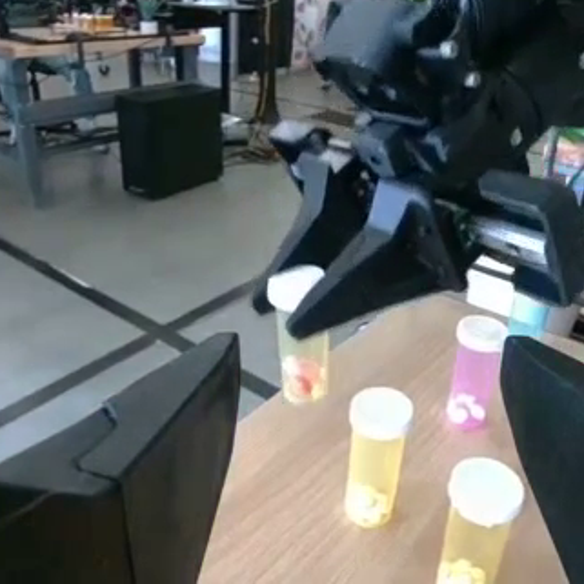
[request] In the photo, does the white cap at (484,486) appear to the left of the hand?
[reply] no
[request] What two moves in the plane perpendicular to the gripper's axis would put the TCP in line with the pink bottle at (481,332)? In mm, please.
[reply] right by 71 millimeters, then down by 89 millimeters
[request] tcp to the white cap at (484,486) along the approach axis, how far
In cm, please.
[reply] 8.0 centimeters
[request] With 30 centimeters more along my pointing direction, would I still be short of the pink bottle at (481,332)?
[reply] no
